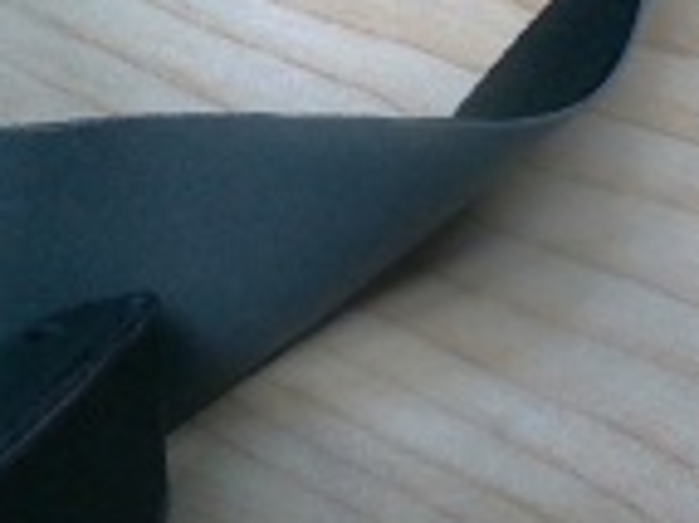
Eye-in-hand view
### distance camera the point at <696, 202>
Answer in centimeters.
Approximately 11.7 centimeters

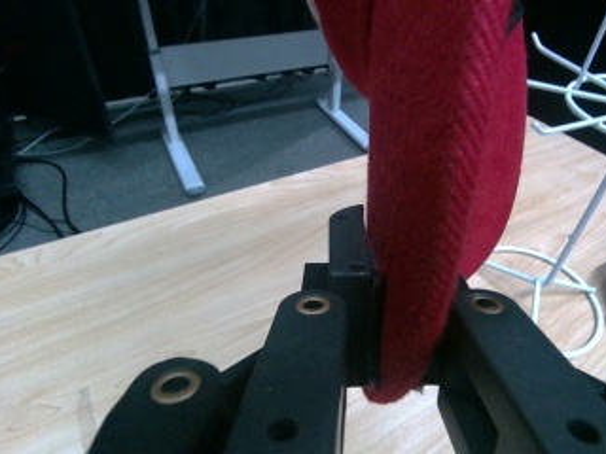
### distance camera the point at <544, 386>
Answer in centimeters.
Approximately 5.4 centimeters

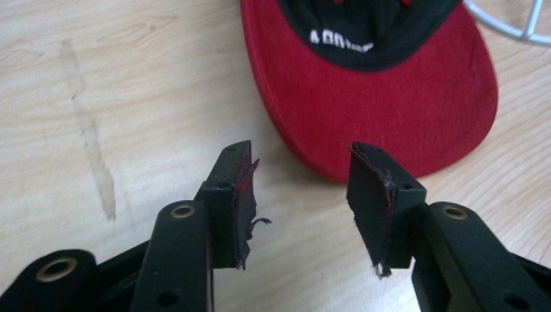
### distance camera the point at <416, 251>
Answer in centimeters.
Approximately 7.6 centimeters

